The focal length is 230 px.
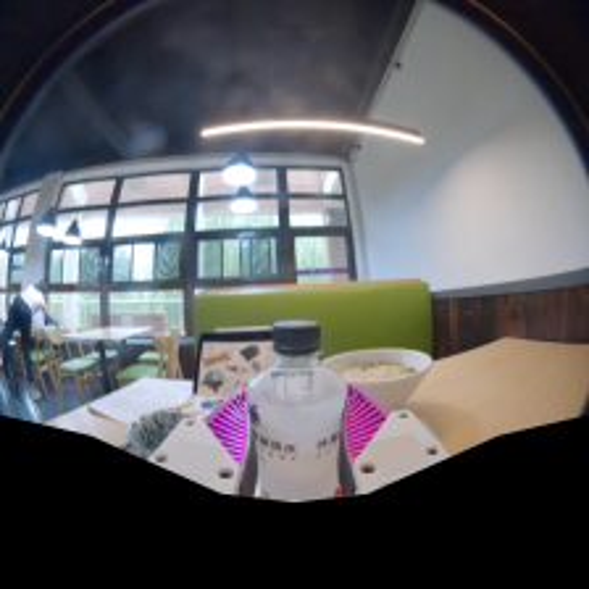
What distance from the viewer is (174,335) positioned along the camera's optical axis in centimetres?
210.9

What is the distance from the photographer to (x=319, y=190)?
10.651 feet

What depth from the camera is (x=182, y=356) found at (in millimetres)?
2506

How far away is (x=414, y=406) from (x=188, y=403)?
46.2 centimetres

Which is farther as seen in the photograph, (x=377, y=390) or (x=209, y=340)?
(x=209, y=340)

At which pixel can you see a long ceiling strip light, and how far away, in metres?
(311, 124), 0.923 metres

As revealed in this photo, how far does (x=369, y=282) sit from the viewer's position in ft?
3.79

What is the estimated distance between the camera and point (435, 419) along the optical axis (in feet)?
0.91

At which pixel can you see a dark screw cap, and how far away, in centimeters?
[298, 337], 11.0 centimeters

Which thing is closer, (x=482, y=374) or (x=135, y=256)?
(x=482, y=374)

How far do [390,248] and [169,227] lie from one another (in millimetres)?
2875

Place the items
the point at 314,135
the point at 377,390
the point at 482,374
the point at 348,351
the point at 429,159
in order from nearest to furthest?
the point at 377,390 < the point at 482,374 < the point at 348,351 < the point at 429,159 < the point at 314,135

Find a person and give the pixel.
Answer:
[27, 329]

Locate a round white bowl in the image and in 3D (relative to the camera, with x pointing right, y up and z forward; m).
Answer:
(385, 372), at (0.162, -0.143, 0.379)

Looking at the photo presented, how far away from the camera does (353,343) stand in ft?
3.61

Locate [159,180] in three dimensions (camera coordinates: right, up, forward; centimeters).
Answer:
(-209.0, 172.7, 272.1)

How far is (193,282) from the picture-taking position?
2886mm

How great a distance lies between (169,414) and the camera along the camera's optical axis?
21.3 centimetres

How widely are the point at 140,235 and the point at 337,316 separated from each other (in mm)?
3005

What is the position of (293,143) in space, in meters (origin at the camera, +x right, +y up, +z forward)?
(-0.040, 2.138, 2.773)

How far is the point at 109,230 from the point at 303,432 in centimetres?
370.8
